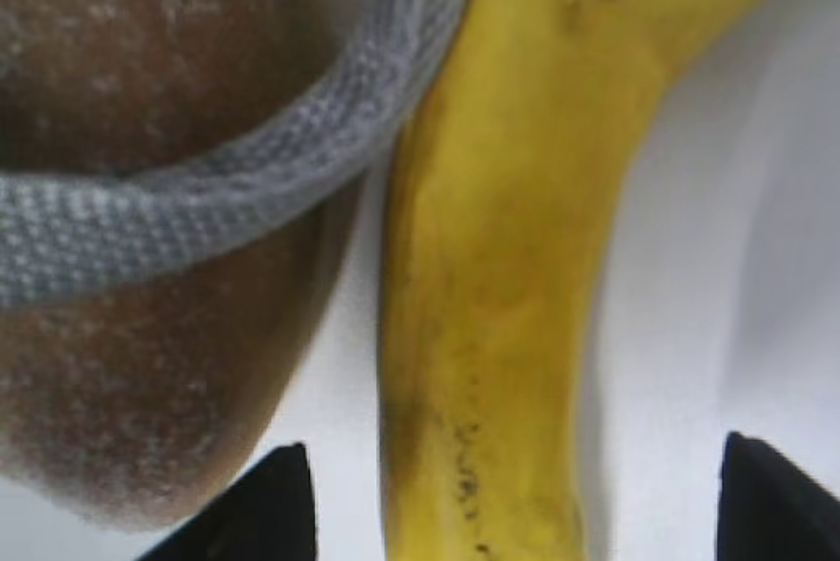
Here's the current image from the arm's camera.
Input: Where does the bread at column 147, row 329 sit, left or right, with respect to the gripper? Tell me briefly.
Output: It's left for the bread at column 147, row 329.
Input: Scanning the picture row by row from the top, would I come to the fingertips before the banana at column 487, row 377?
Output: Nope.
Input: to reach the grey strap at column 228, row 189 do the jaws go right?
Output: nope
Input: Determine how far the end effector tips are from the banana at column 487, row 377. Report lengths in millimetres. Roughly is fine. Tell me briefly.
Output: Looks like 19mm.
